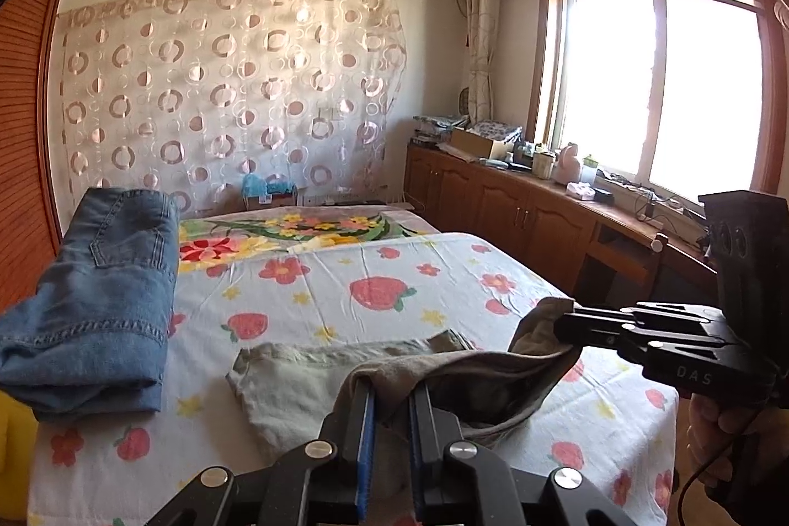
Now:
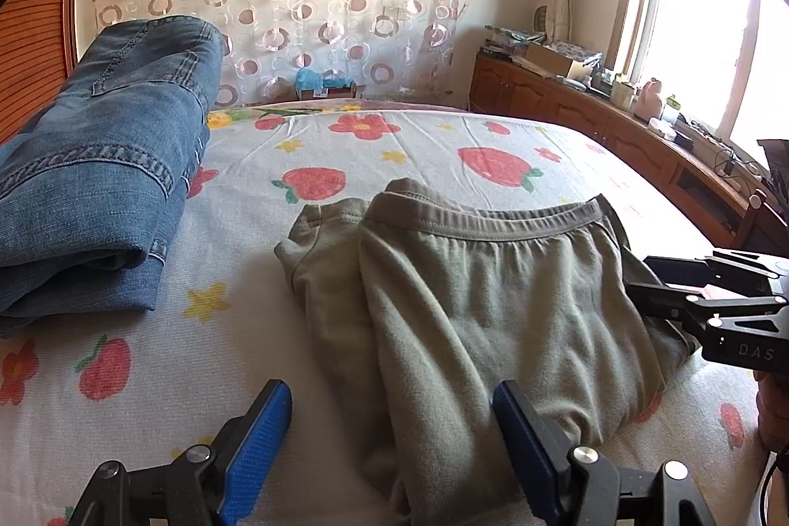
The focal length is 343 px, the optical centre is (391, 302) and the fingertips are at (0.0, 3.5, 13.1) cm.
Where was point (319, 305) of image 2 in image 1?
[250, 407]
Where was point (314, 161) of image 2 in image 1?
[247, 307]
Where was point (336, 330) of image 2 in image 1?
[261, 421]
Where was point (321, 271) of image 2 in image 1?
[251, 388]
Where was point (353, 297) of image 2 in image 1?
[269, 402]
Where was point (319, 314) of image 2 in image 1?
[251, 412]
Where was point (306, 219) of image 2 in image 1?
[242, 357]
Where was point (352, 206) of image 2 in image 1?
[267, 348]
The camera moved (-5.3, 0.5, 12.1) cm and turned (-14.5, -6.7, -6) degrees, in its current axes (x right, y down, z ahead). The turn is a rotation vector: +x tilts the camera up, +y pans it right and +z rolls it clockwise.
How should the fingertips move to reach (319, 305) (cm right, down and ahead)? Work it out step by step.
Match in image 1: (250, 407)
Lens distortion: too large to triangulate
Depth ≈ 12.6 cm
Right of the camera = (x − centre x) × depth ÷ focal length = (319 − 391) × 12.6 ÷ 343 = -2.6 cm
Down from the camera = (y − centre y) × depth ÷ focal length = (305 − 302) × 12.6 ÷ 343 = 0.1 cm
From the fingertips = (right, down, depth) − fingertips = (-2.6, 0.1, 12.6) − (0.0, 3.5, 13.1) = (-2.6, -3.4, -0.5) cm
Would closing now pinch that exact spot? no
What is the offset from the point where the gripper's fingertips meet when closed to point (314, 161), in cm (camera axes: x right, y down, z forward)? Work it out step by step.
Match in image 1: (247, 307)
Lens distortion: too large to triangulate
Depth ≈ 23.5 cm
Right of the camera ≈ -5.8 cm
Down from the camera ≈ -10.4 cm
From the fingertips = (right, down, depth) − fingertips = (-5.8, -10.4, 23.5) − (0.0, 3.5, 13.1) = (-5.8, -13.9, 10.4) cm
Would closing now pinch that exact spot? no
